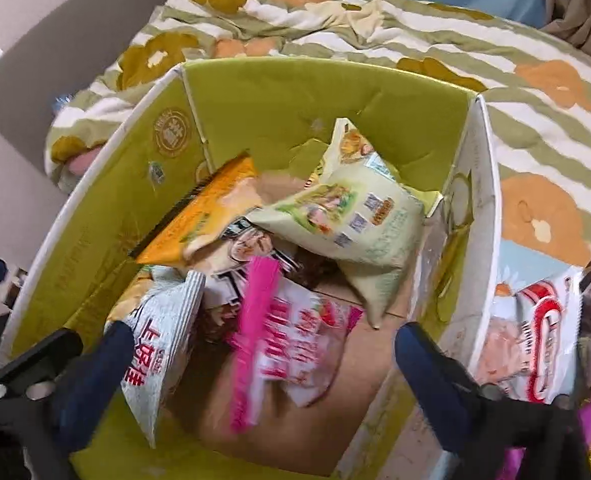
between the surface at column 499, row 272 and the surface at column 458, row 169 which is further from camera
The surface at column 499, row 272
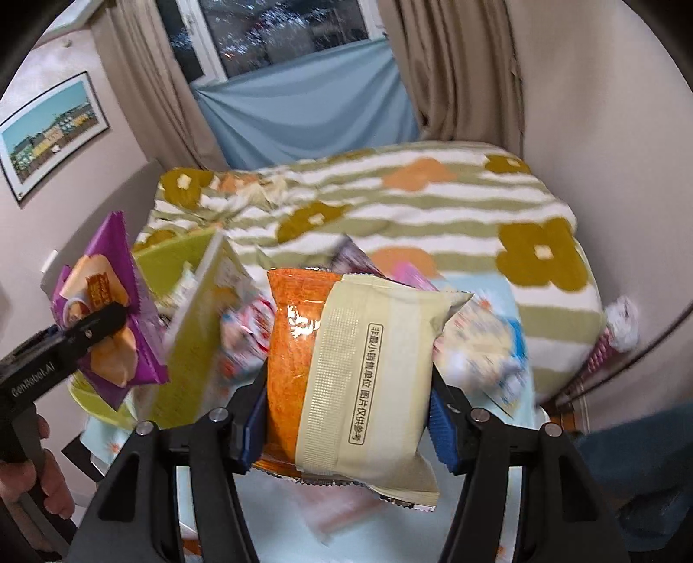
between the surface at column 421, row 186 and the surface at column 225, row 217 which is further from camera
The surface at column 225, row 217
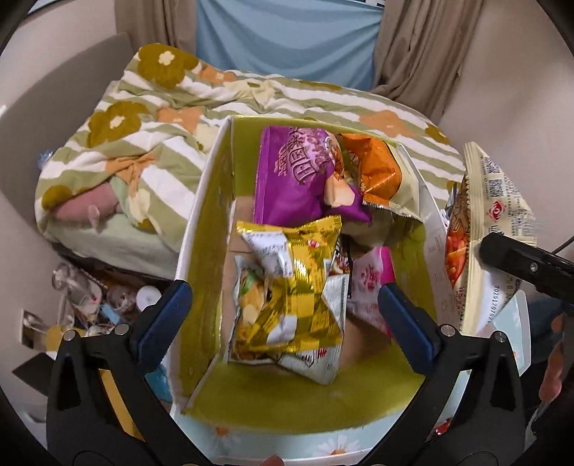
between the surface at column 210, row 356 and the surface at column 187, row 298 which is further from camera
The surface at column 210, row 356
